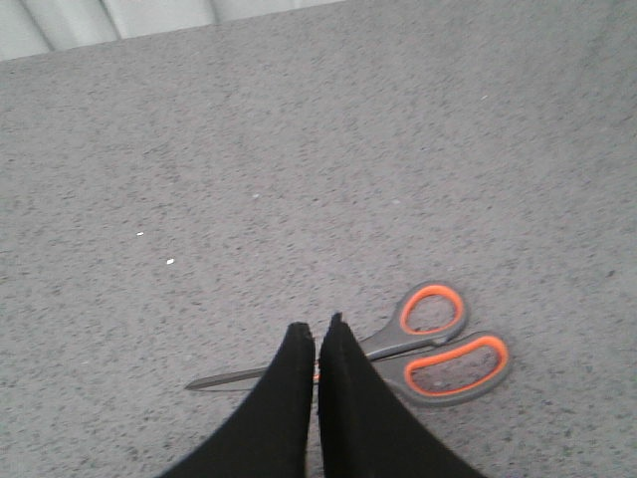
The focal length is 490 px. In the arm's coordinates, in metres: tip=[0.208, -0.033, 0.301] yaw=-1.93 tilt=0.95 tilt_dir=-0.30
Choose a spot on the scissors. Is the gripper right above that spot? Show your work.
Scissors: at (394, 353)
Spot straight below the gripper: (331, 471)
Gap right in the picture ~ 0.041 m
Gap up in the picture ~ 0.065 m
Picture right, in the arm's axes = (cos(yaw), sin(yaw)) = (cos(-1.93), sin(-1.93)) = (-0.352, -0.936)
Picture up, in the arm's axes = (-sin(yaw), cos(yaw)) = (0.936, -0.352)
Move = gap right * picture right + gap up * picture up = 0.041 * (-0.352, -0.936) + 0.065 * (0.936, -0.352) = (0.046, -0.061) m
Goal = tip + move = (0.208, -0.033) + (0.046, -0.061) = (0.254, -0.094) m
Distance to move = sqrt(0.046**2 + (-0.061)**2) = 0.076 m
Lined up (within 0.02 m)? 0.076 >= 0.02, so no
